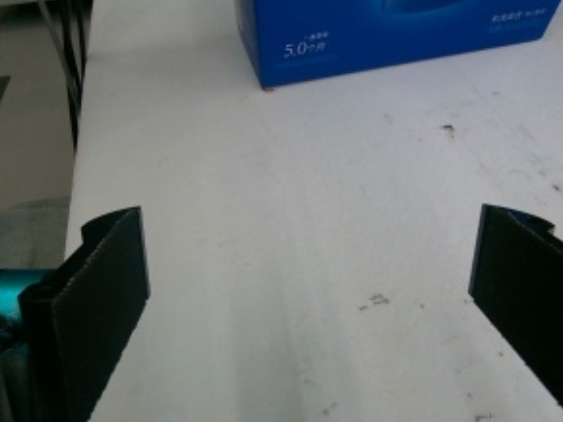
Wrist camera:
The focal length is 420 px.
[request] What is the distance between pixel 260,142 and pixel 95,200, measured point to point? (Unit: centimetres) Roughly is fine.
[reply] Roughly 12 cm.
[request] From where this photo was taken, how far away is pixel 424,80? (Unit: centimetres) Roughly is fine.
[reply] Roughly 33 cm.
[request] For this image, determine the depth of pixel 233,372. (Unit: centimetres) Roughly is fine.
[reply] Roughly 20 cm.
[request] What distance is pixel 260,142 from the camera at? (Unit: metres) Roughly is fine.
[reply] Roughly 0.30 m.
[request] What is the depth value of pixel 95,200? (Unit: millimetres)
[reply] Roughly 266 mm.
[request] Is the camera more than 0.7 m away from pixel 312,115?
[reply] No.
